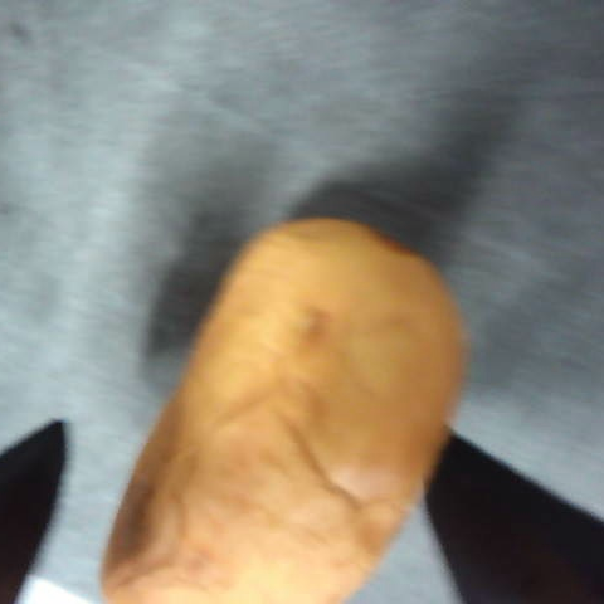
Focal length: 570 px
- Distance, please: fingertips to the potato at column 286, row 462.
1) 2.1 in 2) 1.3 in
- 2
